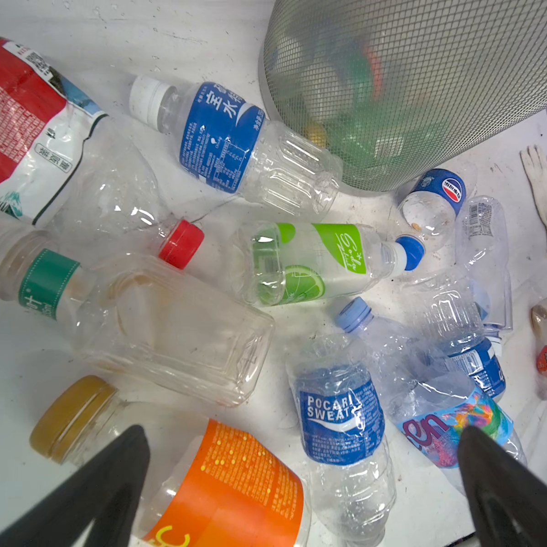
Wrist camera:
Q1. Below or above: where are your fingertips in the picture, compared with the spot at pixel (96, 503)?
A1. In the picture, the fingertips are above the spot at pixel (96, 503).

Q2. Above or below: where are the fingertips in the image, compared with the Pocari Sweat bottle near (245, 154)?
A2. The fingertips appear below the Pocari Sweat bottle near (245, 154) in the image.

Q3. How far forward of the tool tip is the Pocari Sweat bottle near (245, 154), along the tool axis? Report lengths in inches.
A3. Estimated 6.7 inches.

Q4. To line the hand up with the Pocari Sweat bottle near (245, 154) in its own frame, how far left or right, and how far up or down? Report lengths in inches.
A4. Aligning the claw with the Pocari Sweat bottle near (245, 154) in the end effector's frame takes 1.6 inches to the left and 2.3 inches up.

